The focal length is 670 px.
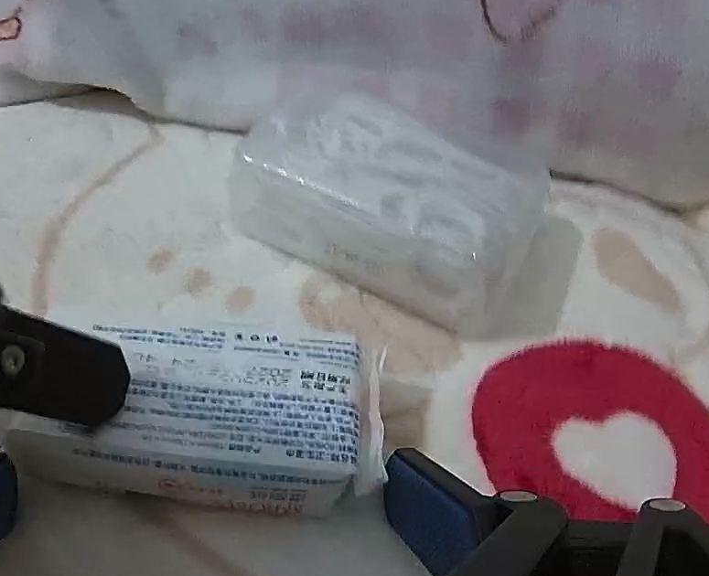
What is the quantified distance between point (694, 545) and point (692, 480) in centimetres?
9.7

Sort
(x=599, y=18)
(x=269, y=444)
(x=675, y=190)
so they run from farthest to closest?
1. (x=675, y=190)
2. (x=599, y=18)
3. (x=269, y=444)

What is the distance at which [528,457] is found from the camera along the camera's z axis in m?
0.17

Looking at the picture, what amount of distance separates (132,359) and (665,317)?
17.0 centimetres

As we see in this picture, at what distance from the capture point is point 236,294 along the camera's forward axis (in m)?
0.19

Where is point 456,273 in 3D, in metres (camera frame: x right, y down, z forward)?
(0.029, -0.004, 0.195)

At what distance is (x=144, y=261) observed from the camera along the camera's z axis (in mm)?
198

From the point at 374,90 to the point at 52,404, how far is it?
172 mm

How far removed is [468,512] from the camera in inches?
4.19

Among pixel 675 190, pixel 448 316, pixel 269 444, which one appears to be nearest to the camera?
pixel 269 444

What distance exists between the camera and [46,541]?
12.9 centimetres

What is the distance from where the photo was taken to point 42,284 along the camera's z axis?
0.18 metres

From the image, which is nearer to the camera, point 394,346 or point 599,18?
point 394,346

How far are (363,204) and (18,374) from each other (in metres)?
0.12

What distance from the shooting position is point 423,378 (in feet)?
0.60

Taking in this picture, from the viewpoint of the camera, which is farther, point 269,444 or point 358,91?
point 358,91

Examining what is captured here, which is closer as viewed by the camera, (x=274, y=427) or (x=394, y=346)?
(x=274, y=427)

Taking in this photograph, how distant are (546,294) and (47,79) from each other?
0.661 ft

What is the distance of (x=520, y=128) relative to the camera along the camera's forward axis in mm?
245

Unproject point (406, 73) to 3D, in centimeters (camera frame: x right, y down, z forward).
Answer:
(2.1, -7.7, 23.8)

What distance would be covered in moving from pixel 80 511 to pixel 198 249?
0.09 meters

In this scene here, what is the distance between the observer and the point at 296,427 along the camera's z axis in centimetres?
14.0

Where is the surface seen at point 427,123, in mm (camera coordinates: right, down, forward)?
(27, -57, 236)
